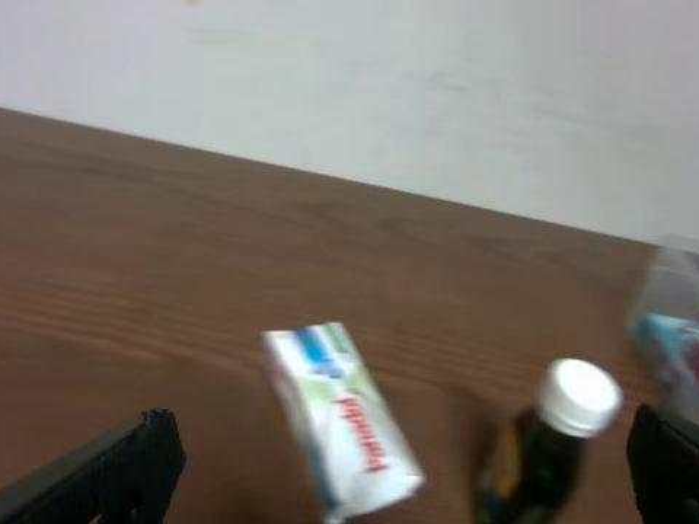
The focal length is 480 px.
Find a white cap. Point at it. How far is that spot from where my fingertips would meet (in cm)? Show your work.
Where the fingertips would meet: at (390, 430), depth ≈ 9.5 cm
White cap: at (580, 392), depth ≈ 21.0 cm
Forward = object depth − fingertip depth = 21.0 − 9.5 = 11.5 cm
Right of the fingertips ≈ 8.3 cm
Down from the fingertips ≈ 2.4 cm
Distance = √(forward² + right² + down²) = √(11.5² + 8.3² + 2.4²) = 14.4 cm
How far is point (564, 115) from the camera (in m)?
0.57
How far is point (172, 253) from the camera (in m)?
0.41
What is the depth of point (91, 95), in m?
0.56
